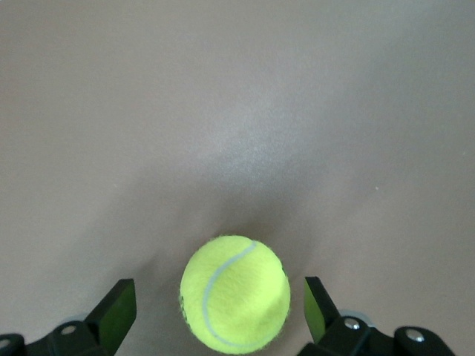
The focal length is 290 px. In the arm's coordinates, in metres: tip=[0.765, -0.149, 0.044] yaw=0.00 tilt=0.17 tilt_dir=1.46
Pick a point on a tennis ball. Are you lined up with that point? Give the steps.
Tennis ball: at (234, 291)
Going straight down, the gripper lands at: (220, 283)
Offset right in the image ≈ 0.007 m
Offset up in the image ≈ -0.004 m
Image right, in the arm's axes = (cos(yaw), sin(yaw)) = (cos(0.00), sin(0.00)) = (1.000, 0.000)
Image up, in the arm's axes = (-sin(yaw), cos(yaw)) = (0.000, 1.000)
Move = offset right × image right + offset up × image up = 0.007 × (1.000, 0.000) + (-0.004) × (0.000, 1.000) = (0.007, -0.004) m
Target = tip + move = (0.765, -0.149) + (0.007, -0.004) = (0.772, -0.153) m
Length of the move = √(0.007² + (-0.004)²) = 0.008 m
Lined up (within 0.02 m)? 0.008 < 0.02, so yes
